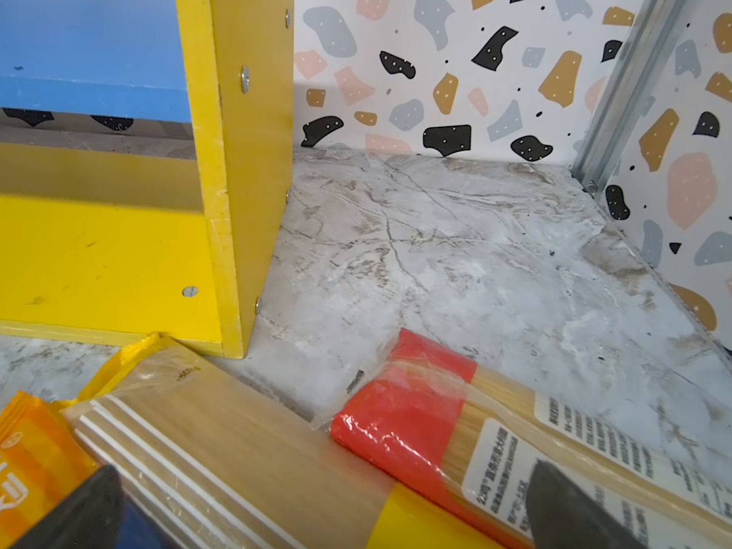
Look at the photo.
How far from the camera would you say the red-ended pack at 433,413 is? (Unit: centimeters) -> 18.4 cm
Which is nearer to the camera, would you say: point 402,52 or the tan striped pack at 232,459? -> the tan striped pack at 232,459
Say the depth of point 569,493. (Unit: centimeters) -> 8.7 cm
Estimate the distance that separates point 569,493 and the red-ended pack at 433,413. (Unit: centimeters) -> 9.9 cm
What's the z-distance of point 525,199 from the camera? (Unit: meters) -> 0.407 m
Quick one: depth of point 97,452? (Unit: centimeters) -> 15.2 cm
